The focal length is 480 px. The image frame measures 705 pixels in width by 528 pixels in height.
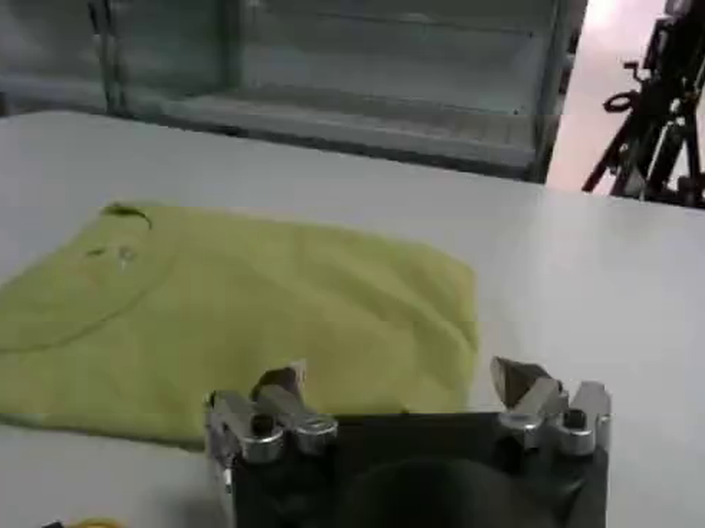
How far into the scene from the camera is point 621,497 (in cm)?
19.0

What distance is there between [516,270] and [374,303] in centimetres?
14.9

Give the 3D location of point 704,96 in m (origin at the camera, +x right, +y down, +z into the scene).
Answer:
(0.933, -0.444, 1.184)

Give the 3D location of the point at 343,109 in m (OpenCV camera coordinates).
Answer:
(-0.020, -0.395, 1.234)

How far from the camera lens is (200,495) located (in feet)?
0.620

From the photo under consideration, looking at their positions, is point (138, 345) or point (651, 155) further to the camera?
point (651, 155)

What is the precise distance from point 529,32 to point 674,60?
37.7 centimetres

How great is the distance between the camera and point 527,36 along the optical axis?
1201 millimetres

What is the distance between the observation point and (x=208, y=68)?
1.387m

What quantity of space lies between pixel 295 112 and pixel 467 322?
103.3 centimetres

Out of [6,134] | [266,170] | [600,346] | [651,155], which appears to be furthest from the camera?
[651,155]

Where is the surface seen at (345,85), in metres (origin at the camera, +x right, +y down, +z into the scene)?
(-0.018, -0.525, 1.414)

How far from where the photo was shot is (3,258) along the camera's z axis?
1.168 ft

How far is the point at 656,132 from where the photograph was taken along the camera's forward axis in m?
0.973

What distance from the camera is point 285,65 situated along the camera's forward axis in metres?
1.446

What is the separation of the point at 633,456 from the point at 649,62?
3.743 ft

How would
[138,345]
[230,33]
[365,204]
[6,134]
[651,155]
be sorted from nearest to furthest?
[138,345] < [365,204] < [6,134] < [651,155] < [230,33]

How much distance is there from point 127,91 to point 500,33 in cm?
92.6

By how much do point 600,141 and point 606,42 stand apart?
249mm

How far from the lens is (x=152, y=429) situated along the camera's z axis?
207 mm

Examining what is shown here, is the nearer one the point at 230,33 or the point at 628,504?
the point at 628,504

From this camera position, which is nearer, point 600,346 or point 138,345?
point 138,345

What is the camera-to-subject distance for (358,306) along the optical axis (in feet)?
0.916
